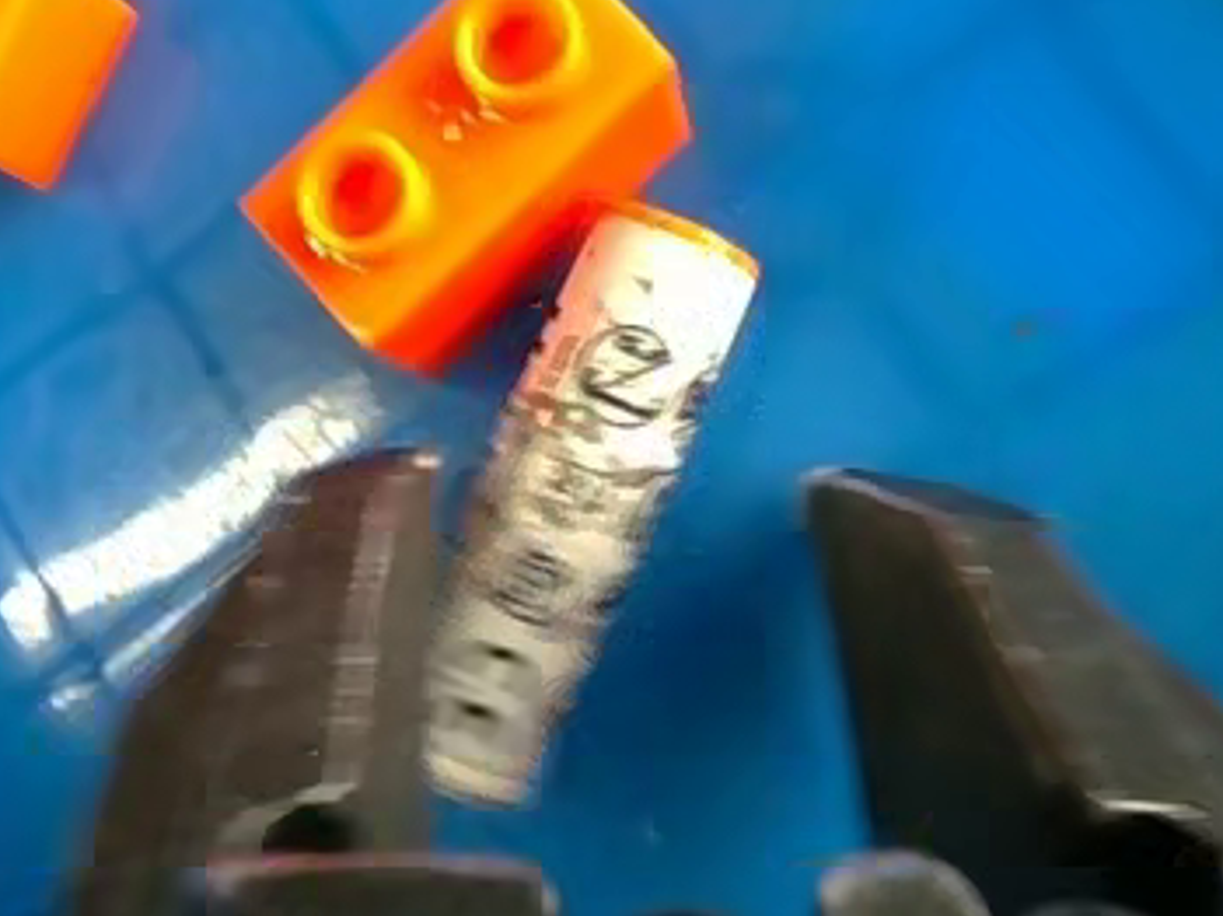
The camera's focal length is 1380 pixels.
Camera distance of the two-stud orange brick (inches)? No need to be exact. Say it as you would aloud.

Four inches.

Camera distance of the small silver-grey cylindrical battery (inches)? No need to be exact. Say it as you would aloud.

Four inches.

